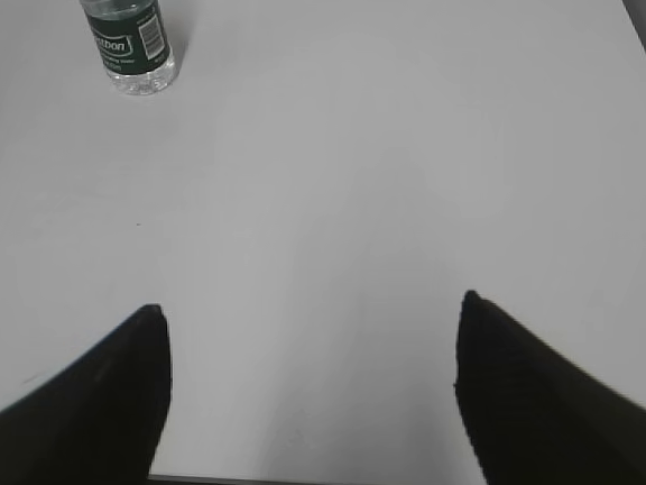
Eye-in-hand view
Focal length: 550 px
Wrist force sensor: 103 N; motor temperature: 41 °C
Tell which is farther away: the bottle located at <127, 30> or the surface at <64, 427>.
The bottle located at <127, 30>.
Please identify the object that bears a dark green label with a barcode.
It is a bottle of water.
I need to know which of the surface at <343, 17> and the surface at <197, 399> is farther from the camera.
The surface at <343, 17>.
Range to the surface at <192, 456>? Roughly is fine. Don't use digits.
Thirty-one centimetres.
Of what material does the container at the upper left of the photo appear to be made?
Clear plastic
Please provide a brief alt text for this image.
Gripper view of a bottle on a pale surface
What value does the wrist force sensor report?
The wrist force sensor reports 103 N.
